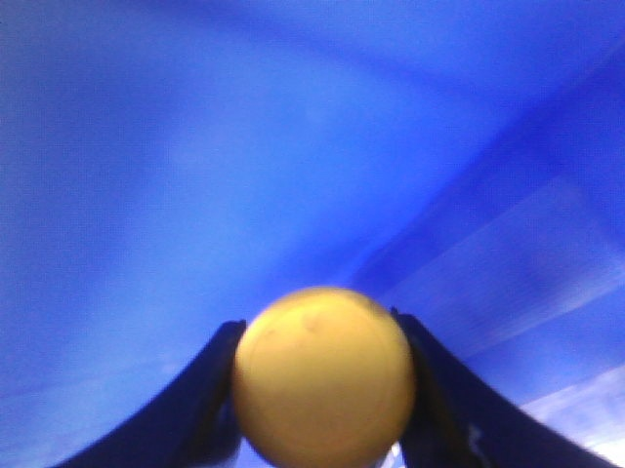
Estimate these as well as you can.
the spot at (x=407, y=276) camera distance	17 cm
the spot at (x=224, y=87)-to-spot at (x=91, y=343) depth gap	7 cm
estimated depth of the spot at (x=456, y=153)	14 cm
the spot at (x=480, y=324) distance from viewpoint	15 cm
camera range to the spot at (x=156, y=79)	8 cm
